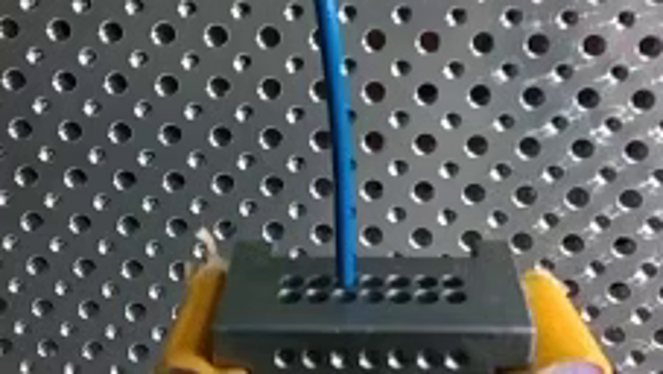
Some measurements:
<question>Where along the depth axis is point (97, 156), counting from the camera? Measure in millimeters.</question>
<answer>That's 358 mm.</answer>
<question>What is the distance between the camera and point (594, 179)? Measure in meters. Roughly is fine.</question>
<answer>It's about 0.34 m away.</answer>
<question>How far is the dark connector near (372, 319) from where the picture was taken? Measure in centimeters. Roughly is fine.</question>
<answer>Estimated at 11 cm.</answer>
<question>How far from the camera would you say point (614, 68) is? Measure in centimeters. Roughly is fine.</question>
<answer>33 cm.</answer>
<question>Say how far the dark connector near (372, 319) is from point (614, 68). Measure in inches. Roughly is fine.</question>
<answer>Roughly 10 in.</answer>
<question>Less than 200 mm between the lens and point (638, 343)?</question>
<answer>no</answer>
